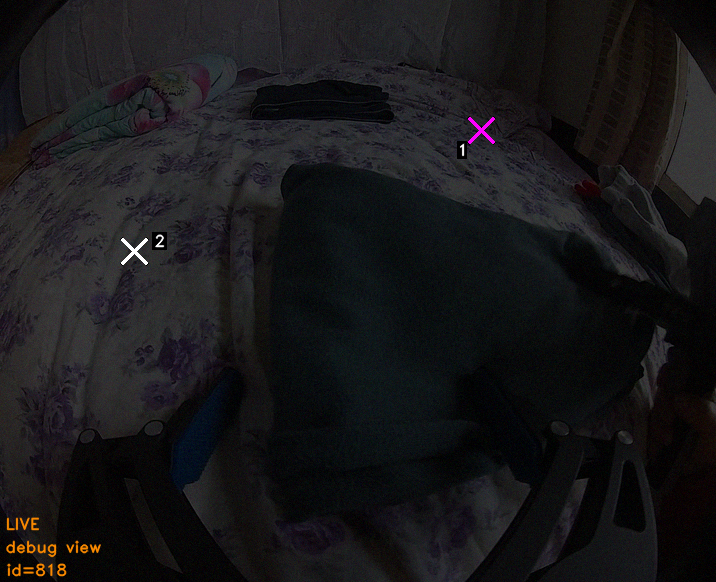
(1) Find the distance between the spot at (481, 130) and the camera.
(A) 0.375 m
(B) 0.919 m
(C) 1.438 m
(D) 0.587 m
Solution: D
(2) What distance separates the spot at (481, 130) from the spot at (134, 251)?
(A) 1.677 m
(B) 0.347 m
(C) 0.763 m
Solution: C
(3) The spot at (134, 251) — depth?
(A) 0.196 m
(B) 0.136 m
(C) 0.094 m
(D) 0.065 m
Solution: B
